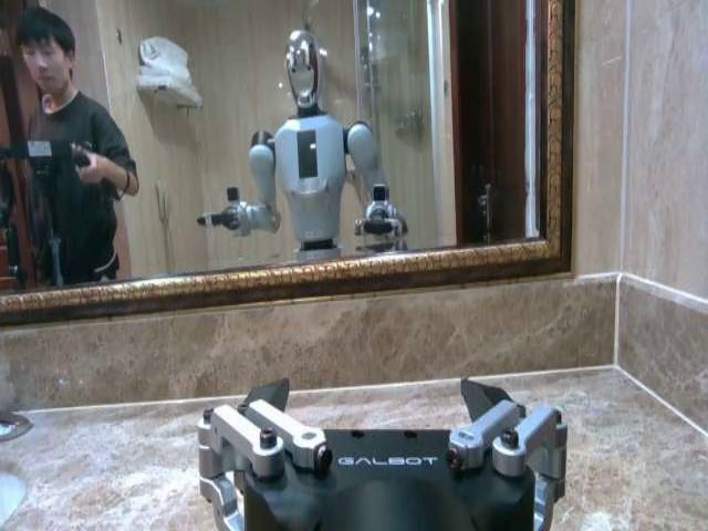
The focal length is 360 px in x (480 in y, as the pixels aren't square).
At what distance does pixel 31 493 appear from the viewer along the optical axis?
1.602ft

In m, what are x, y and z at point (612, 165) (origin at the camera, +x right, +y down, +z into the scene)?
(0.433, -0.137, 0.602)

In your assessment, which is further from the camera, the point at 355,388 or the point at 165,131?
the point at 355,388

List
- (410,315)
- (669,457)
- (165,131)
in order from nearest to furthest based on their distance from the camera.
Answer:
(669,457), (165,131), (410,315)

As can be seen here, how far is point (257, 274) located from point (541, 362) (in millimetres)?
513

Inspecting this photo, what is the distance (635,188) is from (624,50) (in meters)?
0.169

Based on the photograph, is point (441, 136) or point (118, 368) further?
point (118, 368)

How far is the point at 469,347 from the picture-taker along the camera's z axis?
63.4 cm

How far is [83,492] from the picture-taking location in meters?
0.478

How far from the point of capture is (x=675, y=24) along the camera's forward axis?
489 millimetres

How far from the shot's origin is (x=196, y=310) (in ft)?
2.161

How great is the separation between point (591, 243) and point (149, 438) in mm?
777

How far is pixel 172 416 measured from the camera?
0.626 metres

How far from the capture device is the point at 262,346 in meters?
0.657

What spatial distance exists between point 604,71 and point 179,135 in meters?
0.679

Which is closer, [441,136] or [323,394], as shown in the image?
[441,136]

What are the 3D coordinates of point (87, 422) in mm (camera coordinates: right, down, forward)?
(-482, 200, 640)

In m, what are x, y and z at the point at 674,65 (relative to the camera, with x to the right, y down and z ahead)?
(0.441, -0.216, 0.495)

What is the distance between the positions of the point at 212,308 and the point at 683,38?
2.550 feet

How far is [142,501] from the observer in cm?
45.3

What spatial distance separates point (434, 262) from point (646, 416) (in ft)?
1.120

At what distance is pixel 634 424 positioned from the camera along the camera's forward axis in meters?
0.491

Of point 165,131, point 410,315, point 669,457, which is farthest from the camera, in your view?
point 410,315
